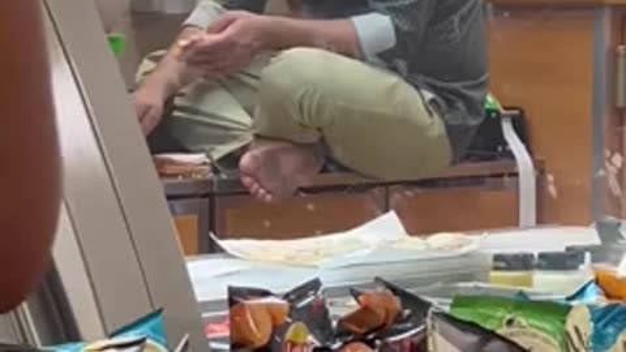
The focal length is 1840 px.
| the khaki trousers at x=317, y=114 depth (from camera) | 406.7 centimeters |
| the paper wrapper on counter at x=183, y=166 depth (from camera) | 382.1 centimeters |
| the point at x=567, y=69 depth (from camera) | 572.9 centimeters |
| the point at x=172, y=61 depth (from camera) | 397.1 centimeters |
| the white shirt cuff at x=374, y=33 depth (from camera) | 419.2 centimeters |
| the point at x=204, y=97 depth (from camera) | 402.9 centimeters |
